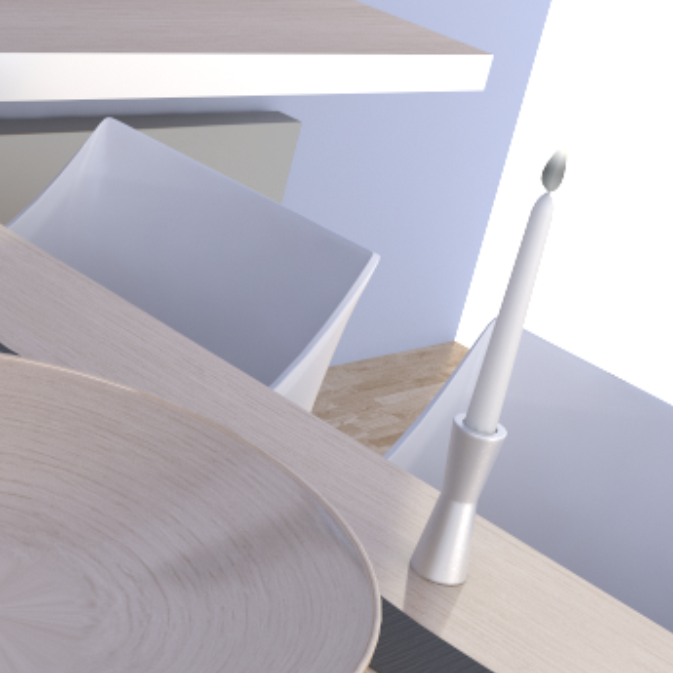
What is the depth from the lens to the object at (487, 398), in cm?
129.2
